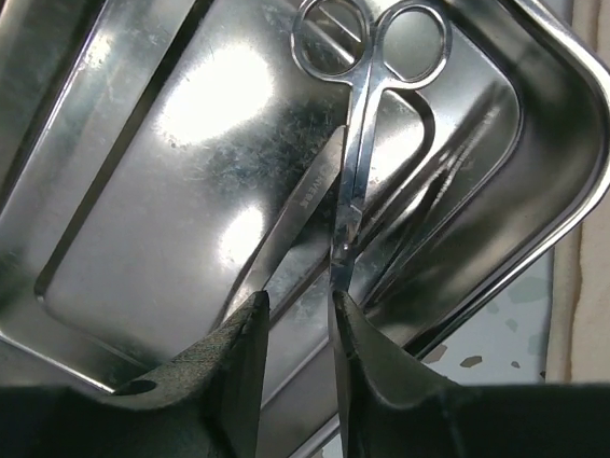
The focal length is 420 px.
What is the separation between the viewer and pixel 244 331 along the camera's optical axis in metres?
0.104

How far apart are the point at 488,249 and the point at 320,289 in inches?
2.86

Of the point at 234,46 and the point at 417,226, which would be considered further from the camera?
the point at 417,226

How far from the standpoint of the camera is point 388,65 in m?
0.140

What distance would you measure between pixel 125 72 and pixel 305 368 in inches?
5.72

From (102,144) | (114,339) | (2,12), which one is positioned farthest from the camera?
(114,339)

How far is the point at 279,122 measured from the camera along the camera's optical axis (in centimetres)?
15.1

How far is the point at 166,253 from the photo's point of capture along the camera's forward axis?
17.8cm

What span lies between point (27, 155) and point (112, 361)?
102 millimetres

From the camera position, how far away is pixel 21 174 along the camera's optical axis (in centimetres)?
16.6

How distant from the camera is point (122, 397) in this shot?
64 millimetres

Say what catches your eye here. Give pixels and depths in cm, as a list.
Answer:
- scissors [350, 180]: 14.8 cm

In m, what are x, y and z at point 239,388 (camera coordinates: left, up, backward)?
(0.013, -0.033, -0.087)

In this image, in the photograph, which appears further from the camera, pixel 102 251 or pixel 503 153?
pixel 102 251

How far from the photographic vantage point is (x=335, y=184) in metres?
0.159

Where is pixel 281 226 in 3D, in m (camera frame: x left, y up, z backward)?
(0.009, 0.001, -0.169)

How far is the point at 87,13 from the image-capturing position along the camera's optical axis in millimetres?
140

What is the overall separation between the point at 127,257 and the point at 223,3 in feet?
0.351
